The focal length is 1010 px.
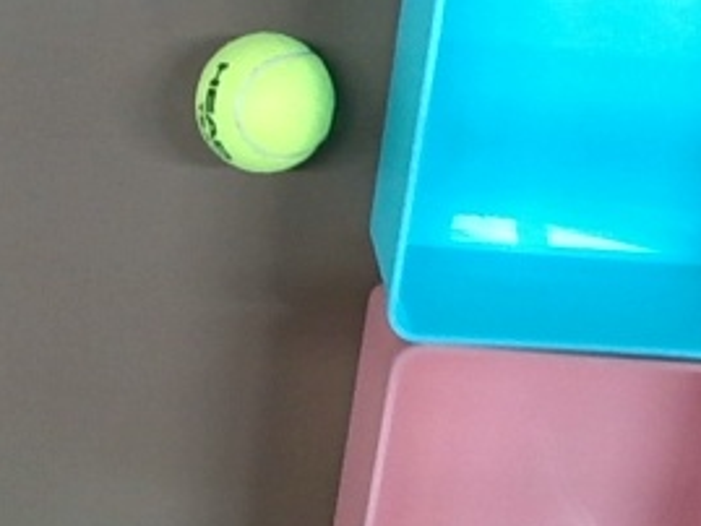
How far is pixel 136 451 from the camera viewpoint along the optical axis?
57.8cm

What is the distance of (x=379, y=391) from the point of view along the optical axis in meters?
0.51

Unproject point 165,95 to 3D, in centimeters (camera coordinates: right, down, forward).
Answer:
(-9.5, -8.6, 50.7)

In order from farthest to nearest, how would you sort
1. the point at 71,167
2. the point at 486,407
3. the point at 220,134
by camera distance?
the point at 486,407, the point at 71,167, the point at 220,134

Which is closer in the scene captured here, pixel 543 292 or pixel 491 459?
pixel 543 292

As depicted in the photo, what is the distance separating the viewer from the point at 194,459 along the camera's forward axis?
1.922 feet

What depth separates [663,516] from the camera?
65.1 centimetres

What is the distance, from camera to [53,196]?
0.52 m

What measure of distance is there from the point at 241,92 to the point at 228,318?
149mm

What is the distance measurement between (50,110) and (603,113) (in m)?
0.29

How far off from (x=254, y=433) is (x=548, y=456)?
17.3 centimetres

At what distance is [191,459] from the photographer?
585mm

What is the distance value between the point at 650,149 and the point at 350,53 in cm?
16.9

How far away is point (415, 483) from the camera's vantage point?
61.4 cm

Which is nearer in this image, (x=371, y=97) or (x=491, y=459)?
(x=371, y=97)

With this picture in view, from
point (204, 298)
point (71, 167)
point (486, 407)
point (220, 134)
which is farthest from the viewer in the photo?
point (486, 407)

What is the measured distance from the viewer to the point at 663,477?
640mm

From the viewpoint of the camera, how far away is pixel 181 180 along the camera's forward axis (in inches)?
20.64

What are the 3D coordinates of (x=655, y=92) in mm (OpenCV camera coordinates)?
(155, -89, 553)

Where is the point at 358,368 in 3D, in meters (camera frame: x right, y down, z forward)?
(0.002, 0.059, 0.581)

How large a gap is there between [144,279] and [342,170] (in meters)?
0.12

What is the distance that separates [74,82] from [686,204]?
0.33m
